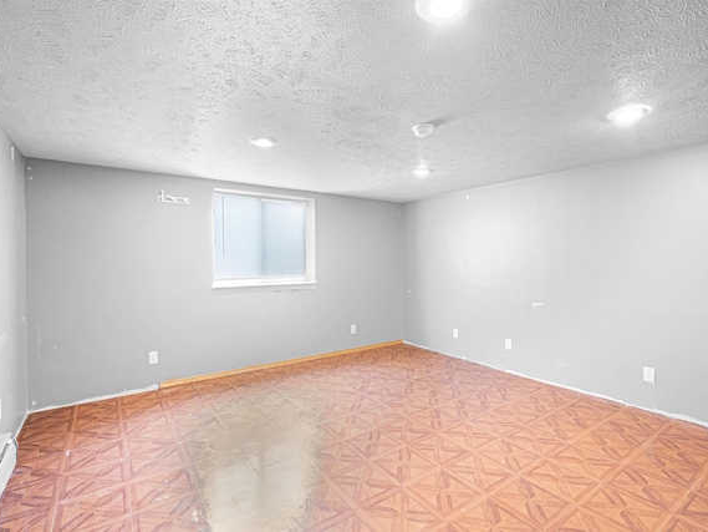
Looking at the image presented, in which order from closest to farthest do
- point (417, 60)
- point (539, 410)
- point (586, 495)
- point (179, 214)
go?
point (417, 60), point (586, 495), point (539, 410), point (179, 214)

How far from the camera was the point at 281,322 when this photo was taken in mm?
4283

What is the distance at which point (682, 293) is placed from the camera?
8.85 feet

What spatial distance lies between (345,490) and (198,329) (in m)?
2.48

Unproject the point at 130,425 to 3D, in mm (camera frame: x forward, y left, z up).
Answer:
(2740, 1681, -1197)

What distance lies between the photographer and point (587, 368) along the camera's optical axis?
326 centimetres

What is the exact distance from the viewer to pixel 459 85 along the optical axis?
175 centimetres

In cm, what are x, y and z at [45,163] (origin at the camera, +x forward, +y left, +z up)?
(306, 257, 85)

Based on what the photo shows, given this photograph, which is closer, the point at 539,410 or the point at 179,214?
the point at 539,410

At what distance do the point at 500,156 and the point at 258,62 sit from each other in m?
2.14

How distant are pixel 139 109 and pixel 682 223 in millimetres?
3786

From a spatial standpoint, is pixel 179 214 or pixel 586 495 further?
pixel 179 214

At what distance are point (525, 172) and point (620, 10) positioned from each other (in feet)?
7.88

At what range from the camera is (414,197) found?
15.8 ft

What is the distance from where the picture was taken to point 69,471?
214 centimetres

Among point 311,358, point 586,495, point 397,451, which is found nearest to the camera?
point 586,495

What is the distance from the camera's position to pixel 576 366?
10.9 ft

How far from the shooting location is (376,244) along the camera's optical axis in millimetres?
5046

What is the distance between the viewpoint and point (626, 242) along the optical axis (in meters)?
2.98

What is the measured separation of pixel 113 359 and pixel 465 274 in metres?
3.79

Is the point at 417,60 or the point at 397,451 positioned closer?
the point at 417,60

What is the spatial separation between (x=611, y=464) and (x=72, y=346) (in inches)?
162

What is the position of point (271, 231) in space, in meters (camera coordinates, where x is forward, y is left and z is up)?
(4.41, 1.00, 0.42)
